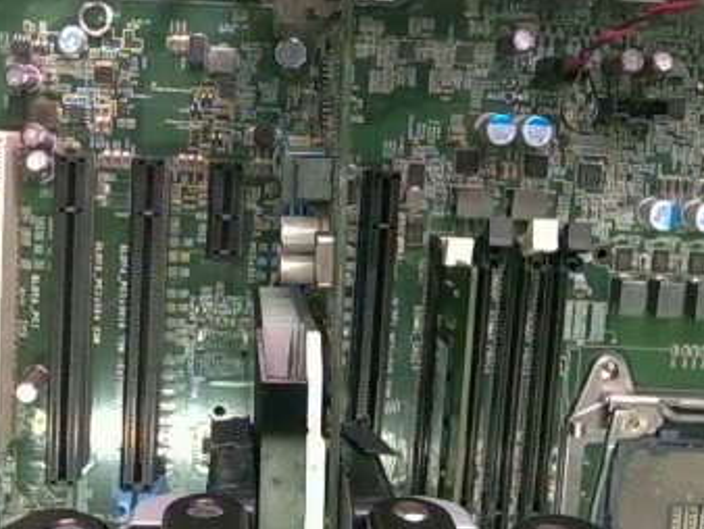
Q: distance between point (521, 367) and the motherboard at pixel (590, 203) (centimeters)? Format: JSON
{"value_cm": 4.9}
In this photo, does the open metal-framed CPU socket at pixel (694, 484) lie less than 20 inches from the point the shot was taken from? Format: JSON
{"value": true}
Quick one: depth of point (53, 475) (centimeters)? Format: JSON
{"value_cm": 22.2}
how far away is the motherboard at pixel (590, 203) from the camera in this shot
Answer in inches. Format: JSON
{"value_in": 9.1}
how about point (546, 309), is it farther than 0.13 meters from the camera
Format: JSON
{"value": true}
